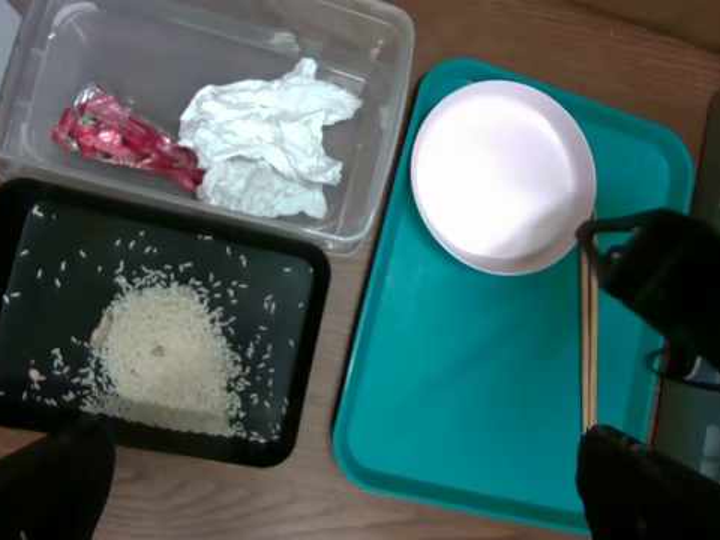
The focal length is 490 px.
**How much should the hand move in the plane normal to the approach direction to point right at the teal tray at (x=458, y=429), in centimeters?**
10.4 centimeters right, then 26.3 centimeters down

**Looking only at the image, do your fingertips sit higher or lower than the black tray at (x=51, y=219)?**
lower

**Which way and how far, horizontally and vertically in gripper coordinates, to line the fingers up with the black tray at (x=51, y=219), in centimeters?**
25.0 centimeters left, then 6.8 centimeters down

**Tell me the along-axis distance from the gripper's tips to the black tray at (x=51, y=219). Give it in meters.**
0.315 meters

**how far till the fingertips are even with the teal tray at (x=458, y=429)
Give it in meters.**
0.276 meters

